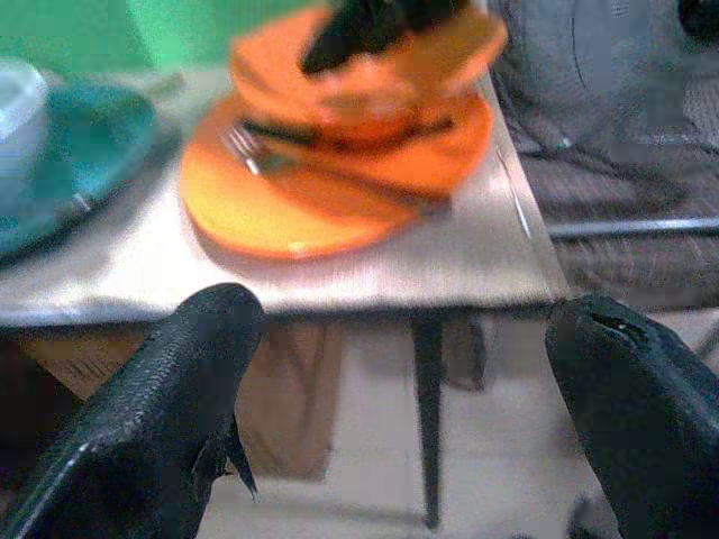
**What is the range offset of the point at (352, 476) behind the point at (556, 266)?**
56.7 cm

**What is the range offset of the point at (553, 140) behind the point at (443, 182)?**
41.2 cm

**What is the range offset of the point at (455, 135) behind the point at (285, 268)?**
4.6 cm

